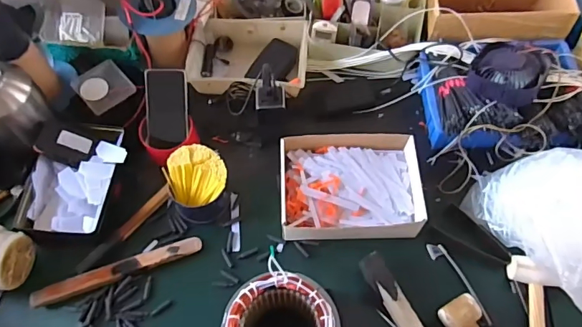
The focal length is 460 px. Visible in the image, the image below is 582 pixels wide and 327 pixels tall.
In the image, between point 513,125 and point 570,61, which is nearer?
point 513,125

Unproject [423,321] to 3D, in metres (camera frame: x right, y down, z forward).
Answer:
(0.215, 0.257, 0.742)

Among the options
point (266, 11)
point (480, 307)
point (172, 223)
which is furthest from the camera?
point (266, 11)

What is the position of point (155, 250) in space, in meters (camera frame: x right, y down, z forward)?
(-0.236, 0.152, 0.800)

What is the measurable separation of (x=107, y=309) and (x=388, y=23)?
2.522 ft

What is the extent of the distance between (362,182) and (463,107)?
0.754 feet

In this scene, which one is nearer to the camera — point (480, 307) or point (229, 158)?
point (480, 307)

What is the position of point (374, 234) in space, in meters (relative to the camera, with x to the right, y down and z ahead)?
(0.146, 0.125, 0.801)

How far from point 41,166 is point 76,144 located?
6.9 centimetres

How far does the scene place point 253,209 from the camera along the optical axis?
2.818 feet

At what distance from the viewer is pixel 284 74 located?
1.010 metres

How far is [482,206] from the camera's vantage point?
0.817 meters

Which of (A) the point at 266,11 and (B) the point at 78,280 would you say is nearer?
(B) the point at 78,280

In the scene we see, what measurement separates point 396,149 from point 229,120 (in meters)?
0.344

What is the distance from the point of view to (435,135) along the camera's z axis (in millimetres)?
882

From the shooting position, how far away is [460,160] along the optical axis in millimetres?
901

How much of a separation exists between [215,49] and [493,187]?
0.645 meters

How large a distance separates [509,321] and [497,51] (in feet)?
1.553

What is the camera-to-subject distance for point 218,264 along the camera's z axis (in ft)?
2.639

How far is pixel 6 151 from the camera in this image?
0.880 metres

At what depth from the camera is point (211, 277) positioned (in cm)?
79.2

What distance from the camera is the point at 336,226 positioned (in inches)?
31.48

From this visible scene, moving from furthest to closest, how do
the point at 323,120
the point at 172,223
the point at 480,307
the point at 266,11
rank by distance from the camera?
the point at 266,11 → the point at 323,120 → the point at 172,223 → the point at 480,307
